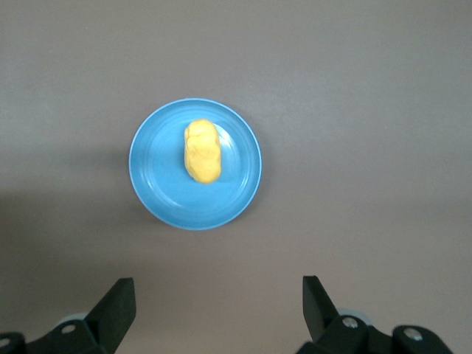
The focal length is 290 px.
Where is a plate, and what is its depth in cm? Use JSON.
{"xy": [189, 204], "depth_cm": 44.9}
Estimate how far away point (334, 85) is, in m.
0.43
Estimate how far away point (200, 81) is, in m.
0.43
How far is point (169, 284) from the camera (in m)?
0.48
